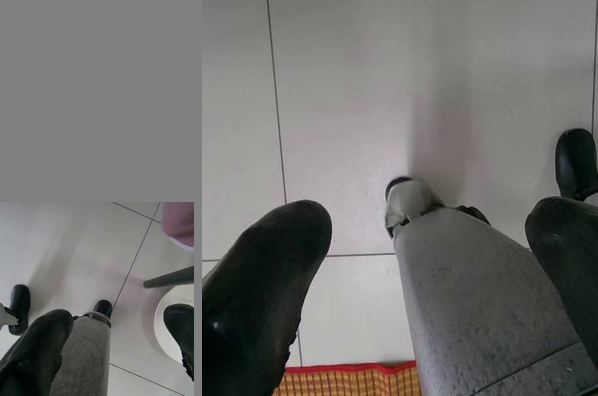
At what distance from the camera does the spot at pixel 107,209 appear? About 614 mm from the camera.
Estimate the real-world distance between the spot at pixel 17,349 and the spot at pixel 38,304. 601 mm or so.
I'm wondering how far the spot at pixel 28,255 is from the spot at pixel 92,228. My estimate is 266 mm.
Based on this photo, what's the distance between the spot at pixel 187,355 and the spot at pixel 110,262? My estimate is 562 mm.
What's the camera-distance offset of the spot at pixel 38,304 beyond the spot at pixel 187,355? Something like 554 mm.
